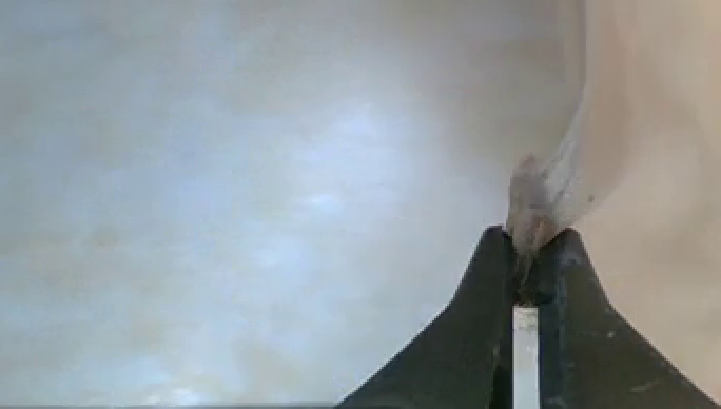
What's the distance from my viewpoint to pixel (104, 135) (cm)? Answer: Estimated at 24.1 cm.
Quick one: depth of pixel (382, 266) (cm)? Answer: Approximately 27.9 cm.
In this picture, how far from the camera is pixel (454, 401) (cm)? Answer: Maybe 8.1 cm.
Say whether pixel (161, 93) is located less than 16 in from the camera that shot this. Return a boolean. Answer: True
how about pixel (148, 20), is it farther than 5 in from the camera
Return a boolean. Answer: True
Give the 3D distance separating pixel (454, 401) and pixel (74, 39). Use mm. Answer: ~173 mm
